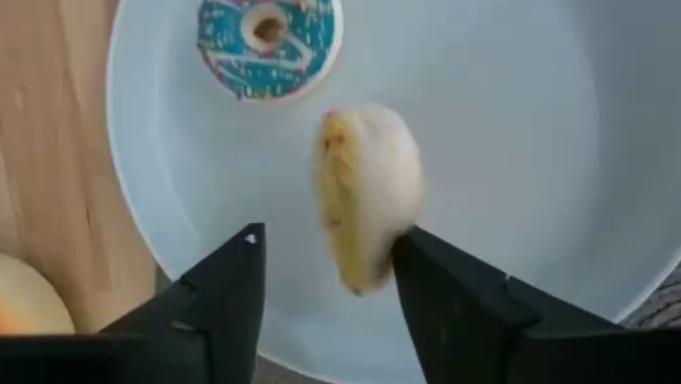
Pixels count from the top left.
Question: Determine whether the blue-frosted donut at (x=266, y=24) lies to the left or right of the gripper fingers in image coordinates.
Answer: left

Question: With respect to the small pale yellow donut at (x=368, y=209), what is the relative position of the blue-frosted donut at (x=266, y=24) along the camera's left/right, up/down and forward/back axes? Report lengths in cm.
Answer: 2.6cm to the left, then 5.6cm up, then 3.4cm forward

